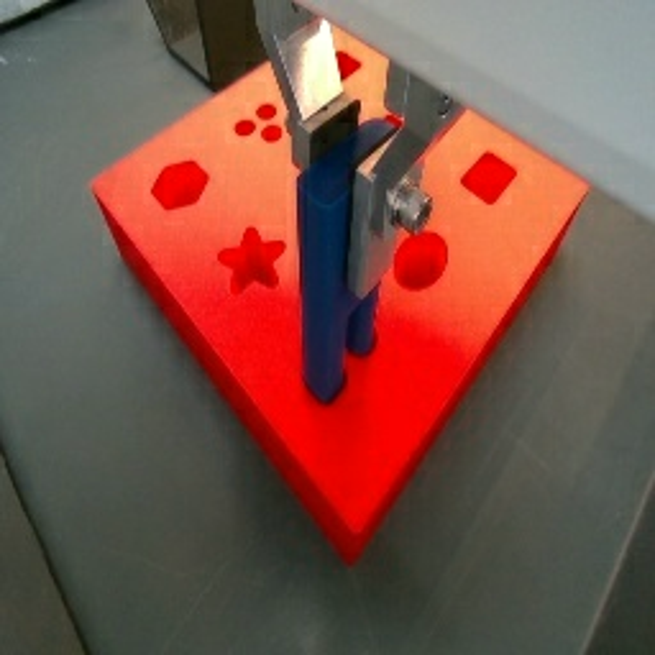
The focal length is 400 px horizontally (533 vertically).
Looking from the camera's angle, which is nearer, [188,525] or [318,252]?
[318,252]

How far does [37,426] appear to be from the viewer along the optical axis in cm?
23.1

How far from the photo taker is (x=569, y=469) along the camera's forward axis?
0.221m

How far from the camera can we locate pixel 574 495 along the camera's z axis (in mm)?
215

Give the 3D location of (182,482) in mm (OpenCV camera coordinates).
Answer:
(-74, 62, 217)

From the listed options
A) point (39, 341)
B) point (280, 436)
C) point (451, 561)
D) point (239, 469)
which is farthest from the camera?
point (39, 341)

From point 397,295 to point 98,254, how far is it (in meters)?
0.219

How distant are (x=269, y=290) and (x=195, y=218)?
6.2cm

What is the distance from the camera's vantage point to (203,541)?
0.668 feet

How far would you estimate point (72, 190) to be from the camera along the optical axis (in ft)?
1.051

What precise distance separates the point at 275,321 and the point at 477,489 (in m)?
0.128

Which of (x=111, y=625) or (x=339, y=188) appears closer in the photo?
(x=339, y=188)

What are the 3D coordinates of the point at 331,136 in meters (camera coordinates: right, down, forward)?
(0.004, -0.045, 0.123)

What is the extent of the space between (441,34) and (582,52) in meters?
0.021

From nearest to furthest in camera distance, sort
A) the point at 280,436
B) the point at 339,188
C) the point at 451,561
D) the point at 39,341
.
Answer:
the point at 339,188 < the point at 280,436 < the point at 451,561 < the point at 39,341

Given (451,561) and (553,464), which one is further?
(553,464)

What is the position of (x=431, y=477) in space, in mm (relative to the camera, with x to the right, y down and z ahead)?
(61, 60, 219)

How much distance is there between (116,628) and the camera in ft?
0.612

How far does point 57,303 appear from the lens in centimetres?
27.1

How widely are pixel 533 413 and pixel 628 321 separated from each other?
0.313 feet

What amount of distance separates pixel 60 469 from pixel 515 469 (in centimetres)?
25.2

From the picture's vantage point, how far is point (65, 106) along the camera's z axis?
0.373 metres

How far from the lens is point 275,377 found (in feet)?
0.624
